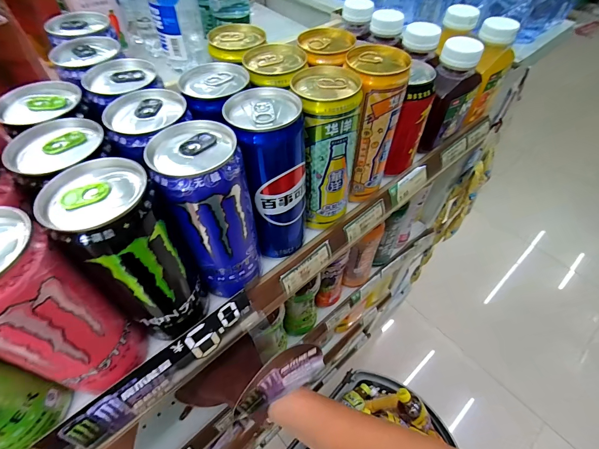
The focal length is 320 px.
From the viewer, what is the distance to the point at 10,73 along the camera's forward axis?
38.0 cm

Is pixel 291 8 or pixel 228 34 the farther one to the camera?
pixel 291 8

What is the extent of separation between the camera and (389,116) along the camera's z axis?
27.0 cm

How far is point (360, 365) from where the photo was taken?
1.520m

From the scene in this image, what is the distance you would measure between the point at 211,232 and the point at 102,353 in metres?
0.103

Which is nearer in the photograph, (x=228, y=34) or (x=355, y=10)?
(x=228, y=34)

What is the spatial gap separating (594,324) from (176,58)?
2.576 m

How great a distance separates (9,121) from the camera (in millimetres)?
214

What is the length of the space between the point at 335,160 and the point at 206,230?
0.119 m

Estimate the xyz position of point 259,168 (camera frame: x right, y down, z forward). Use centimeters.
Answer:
(-3.0, -4.1, 23.3)

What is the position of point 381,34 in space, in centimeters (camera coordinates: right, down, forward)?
(10.3, -23.8, 39.5)

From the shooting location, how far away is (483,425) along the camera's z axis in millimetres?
1725

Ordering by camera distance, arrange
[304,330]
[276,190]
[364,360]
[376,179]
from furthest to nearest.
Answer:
[364,360]
[304,330]
[376,179]
[276,190]

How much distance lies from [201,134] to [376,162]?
0.177 metres

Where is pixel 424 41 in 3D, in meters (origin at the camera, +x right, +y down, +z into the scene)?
(0.144, -0.211, 0.364)

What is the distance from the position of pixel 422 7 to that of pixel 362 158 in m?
0.380

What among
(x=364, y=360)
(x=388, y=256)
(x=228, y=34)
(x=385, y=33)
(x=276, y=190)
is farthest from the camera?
(x=364, y=360)

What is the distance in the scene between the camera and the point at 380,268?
0.620 metres

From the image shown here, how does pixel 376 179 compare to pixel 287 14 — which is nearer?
pixel 376 179

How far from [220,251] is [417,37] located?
1.092 feet

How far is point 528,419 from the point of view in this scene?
1434mm

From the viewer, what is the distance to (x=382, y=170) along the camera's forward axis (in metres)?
0.334

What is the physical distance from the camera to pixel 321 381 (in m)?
1.182
